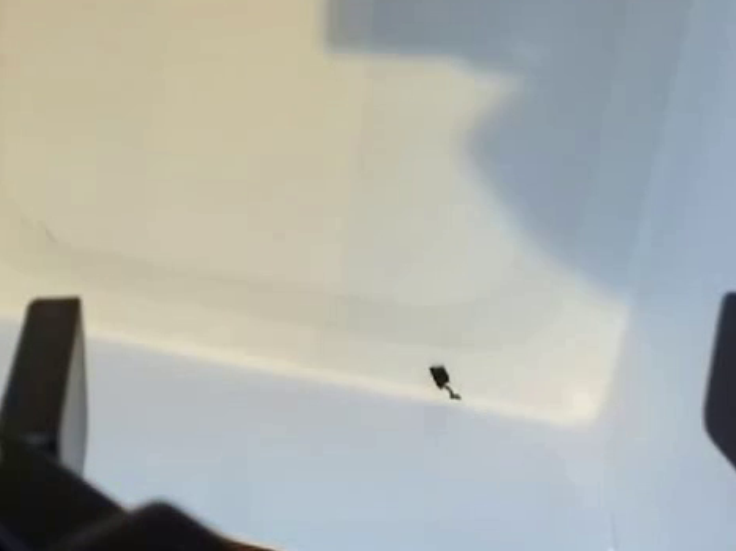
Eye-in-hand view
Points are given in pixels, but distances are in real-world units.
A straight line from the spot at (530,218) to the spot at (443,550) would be 114 millimeters long.
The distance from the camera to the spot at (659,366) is 382 millimeters.
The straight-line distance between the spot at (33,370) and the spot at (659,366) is 281 millimeters.
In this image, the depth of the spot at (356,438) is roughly 425 millimeters.
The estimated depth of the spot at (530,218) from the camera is 403 millimeters.
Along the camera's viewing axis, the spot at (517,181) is 398 millimeters out.
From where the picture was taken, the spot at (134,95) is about 399 millimeters away.
